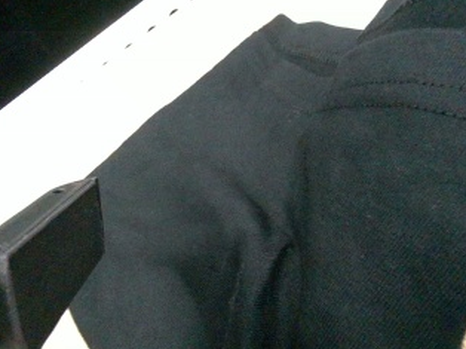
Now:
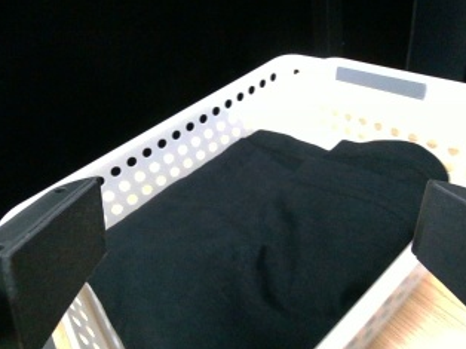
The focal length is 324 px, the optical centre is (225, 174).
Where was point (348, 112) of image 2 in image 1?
out of view
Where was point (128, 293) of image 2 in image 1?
[97, 315]
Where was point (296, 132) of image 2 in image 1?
[334, 15]
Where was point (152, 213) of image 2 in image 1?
[124, 168]
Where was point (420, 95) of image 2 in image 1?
out of view
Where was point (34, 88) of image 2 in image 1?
out of view
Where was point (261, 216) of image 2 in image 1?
[291, 193]
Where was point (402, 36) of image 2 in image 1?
out of view
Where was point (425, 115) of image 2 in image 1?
out of view
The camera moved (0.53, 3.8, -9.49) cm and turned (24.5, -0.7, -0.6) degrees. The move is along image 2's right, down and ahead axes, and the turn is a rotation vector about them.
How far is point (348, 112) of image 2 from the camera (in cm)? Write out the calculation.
In image 1: out of view, so can't triangulate
Estimated depth ≈ 29.7 cm
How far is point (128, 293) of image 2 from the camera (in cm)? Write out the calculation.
In image 1: (97, 315)
Lens distortion: small
Corrected for the turn = (97, 315) rotated by (-24.5, 0.7, 0.6) degrees = (53, 530)
Disparity in y = 530 − 293 = 237 px
Pixels from centre = 530 − 174 = 356 px
Depth = (focal length × move down − pixels from centre × move ahead) ÷ disparity = (324 × 3.8 − 356 × (-9.49)) ÷ 237 = (1231.2 − (-3378.44)) ÷ 237 = 4609.64 ÷ 237 = 19.4 cm
